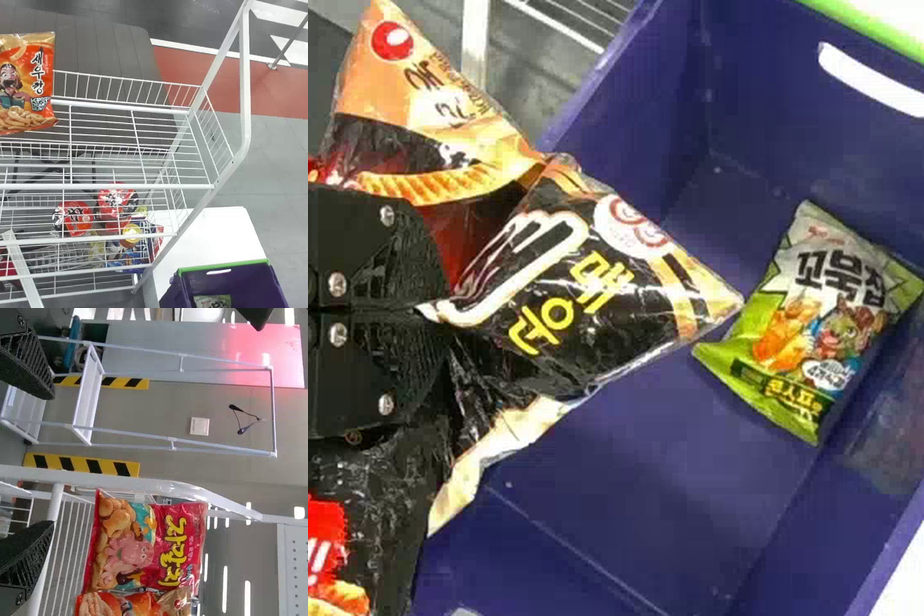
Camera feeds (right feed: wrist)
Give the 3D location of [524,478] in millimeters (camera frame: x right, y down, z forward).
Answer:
(-56, 107, 412)

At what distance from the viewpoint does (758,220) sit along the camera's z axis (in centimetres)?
42.4

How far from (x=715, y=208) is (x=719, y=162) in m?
0.034

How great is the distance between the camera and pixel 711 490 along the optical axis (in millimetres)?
397

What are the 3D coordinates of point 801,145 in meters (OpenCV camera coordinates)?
(0.108, -0.095, 0.370)

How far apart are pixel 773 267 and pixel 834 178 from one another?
66 millimetres

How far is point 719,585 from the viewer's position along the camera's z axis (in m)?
0.385

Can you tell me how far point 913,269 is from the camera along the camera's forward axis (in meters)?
0.394

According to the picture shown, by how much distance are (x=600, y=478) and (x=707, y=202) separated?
193 millimetres

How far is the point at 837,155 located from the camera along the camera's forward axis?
355 mm

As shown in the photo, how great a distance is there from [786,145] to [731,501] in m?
0.219

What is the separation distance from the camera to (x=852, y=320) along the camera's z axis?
0.386 m

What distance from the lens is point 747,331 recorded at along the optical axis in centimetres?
40.0

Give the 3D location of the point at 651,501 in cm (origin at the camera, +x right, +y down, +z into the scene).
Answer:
(2.2, 12.0, 40.1)

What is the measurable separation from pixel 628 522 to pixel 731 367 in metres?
0.115

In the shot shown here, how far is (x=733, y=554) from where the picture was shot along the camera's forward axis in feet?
1.273

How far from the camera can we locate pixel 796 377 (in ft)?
1.273
